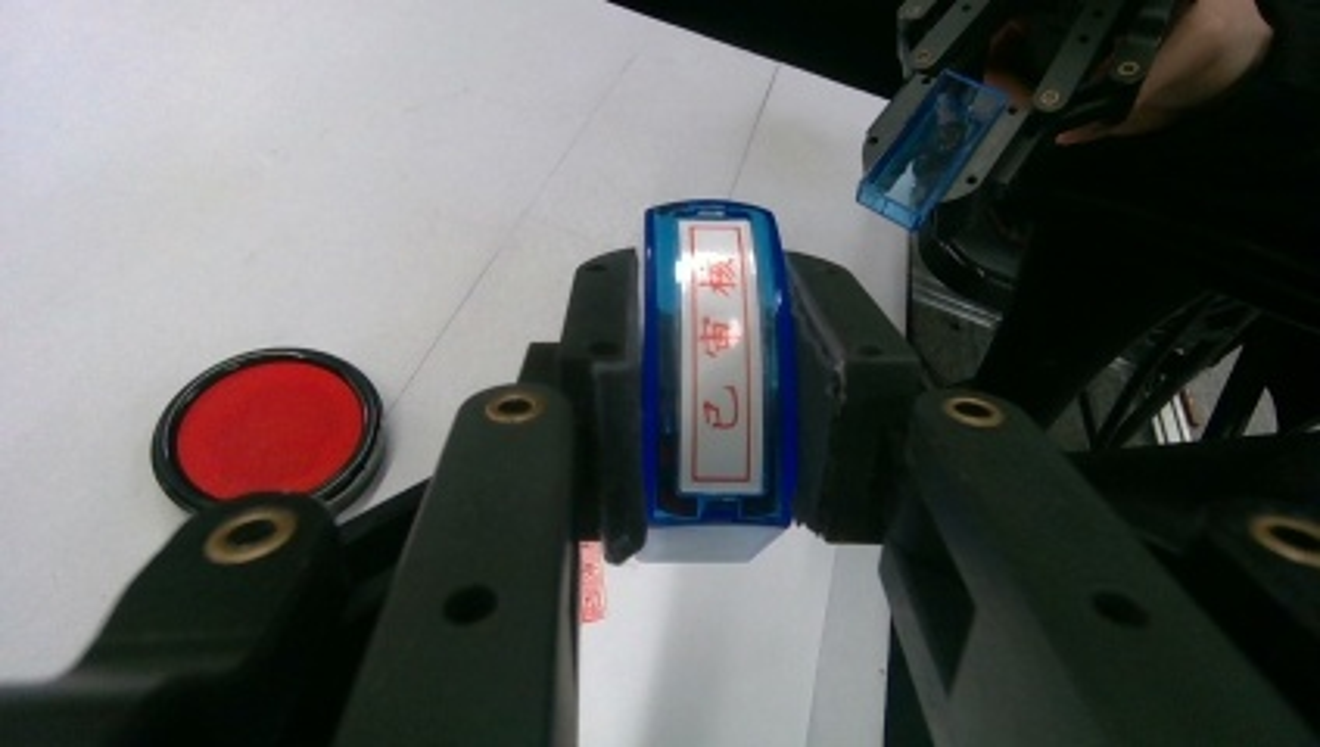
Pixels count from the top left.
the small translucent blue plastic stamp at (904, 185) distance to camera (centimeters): 20.8
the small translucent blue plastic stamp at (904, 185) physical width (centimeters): 2.2
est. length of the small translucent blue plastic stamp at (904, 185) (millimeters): 48
